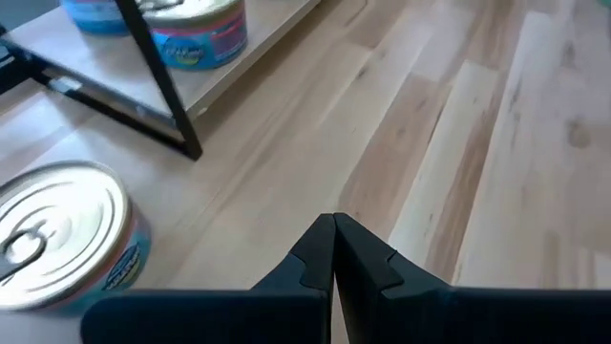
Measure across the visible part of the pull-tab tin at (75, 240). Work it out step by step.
Real size ≈ 8.5 cm
Endpoints: (75, 161), (75, 310)
Size in pixels = 310 - 161 = 149 px
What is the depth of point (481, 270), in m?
0.193
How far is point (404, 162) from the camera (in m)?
0.240
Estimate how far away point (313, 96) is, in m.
0.283
